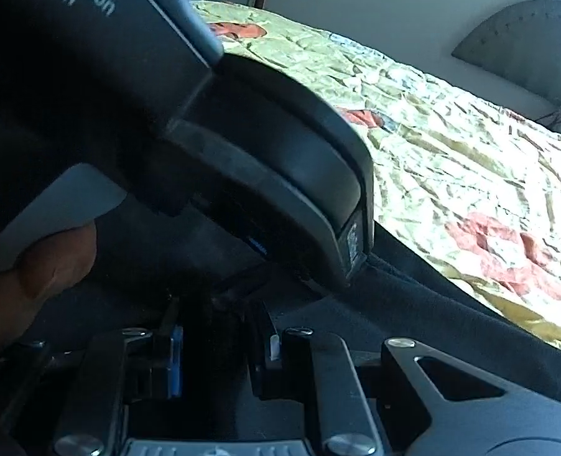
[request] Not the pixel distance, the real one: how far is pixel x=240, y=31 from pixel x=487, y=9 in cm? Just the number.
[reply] 120.8
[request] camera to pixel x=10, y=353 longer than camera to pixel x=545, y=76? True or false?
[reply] False.
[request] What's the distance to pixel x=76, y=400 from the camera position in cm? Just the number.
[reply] 6.4
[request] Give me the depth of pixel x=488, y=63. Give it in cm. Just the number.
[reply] 144.3
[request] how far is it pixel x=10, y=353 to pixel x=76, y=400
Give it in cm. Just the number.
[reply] 2.9
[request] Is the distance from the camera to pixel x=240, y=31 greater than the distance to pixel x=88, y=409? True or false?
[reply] True.
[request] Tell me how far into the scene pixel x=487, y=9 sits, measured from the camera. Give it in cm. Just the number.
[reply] 138.3
